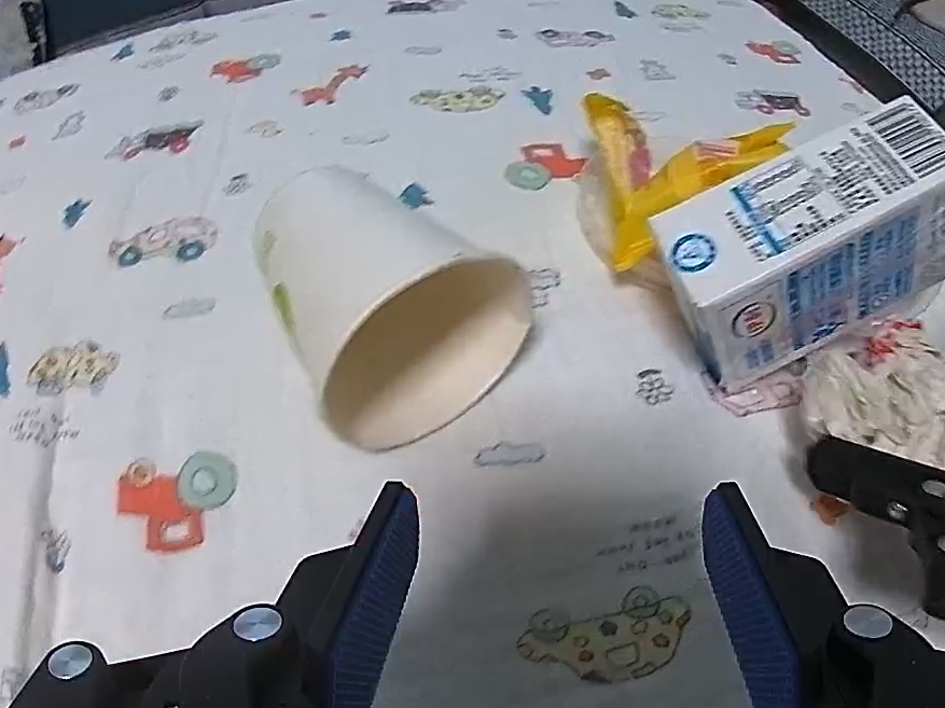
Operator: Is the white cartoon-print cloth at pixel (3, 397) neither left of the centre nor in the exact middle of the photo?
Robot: No
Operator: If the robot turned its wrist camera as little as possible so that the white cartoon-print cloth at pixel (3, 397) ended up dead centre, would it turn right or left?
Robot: Left
